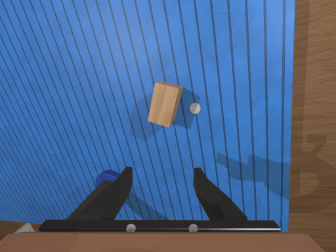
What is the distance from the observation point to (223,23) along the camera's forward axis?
234 millimetres

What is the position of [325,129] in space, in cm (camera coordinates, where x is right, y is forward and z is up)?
(86.9, 76.7, -2.0)

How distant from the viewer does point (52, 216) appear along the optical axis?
0.54m

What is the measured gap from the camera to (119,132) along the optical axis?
1.141 feet

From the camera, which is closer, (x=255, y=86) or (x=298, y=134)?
(x=255, y=86)

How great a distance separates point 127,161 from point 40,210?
48.3cm

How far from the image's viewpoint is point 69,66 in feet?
1.06

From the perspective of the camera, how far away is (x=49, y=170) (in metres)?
0.46

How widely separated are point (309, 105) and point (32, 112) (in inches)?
47.27

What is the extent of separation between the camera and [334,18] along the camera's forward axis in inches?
24.79

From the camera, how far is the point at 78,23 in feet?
0.95

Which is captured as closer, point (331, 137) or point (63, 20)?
point (63, 20)

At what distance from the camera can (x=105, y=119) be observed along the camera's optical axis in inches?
13.60

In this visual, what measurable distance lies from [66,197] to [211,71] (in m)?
0.59

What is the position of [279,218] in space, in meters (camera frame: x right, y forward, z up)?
(0.257, 0.320, -0.214)

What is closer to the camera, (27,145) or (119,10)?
(119,10)

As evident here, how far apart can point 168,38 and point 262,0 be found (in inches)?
6.10
